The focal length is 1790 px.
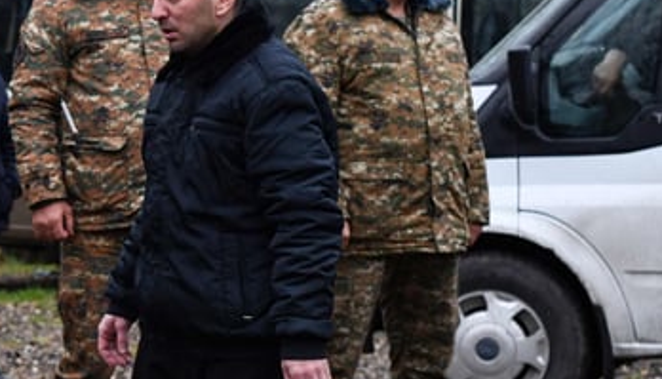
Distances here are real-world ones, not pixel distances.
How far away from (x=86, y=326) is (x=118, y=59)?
840 millimetres

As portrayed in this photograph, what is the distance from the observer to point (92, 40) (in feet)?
18.4

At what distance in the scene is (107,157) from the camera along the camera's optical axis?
5566mm

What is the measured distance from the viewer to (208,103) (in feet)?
13.8

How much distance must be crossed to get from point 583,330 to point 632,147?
82cm

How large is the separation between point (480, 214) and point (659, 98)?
1.89 m

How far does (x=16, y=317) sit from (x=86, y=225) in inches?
320

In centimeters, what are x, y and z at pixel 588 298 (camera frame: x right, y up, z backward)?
(112, -47, -781)

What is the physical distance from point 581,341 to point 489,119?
1.04 meters

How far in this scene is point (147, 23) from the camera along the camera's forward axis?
5654 millimetres

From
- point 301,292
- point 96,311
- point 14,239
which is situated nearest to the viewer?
point 301,292

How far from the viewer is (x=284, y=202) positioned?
13.3ft

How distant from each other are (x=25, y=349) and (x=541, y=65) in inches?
196

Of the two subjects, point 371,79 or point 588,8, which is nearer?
point 371,79

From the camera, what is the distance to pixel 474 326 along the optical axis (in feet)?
25.7

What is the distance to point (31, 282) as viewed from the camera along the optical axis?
1628 cm

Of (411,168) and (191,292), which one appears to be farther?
(411,168)

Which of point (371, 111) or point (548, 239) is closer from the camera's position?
point (371, 111)

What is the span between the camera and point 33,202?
18.1ft

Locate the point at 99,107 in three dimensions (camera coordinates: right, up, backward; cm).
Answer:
(-72, 26, -558)

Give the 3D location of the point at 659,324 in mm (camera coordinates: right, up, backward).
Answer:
(1410, -581, -7742)

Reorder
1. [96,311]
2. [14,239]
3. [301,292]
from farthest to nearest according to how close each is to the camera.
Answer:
[14,239] > [96,311] > [301,292]

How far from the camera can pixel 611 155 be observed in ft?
25.5
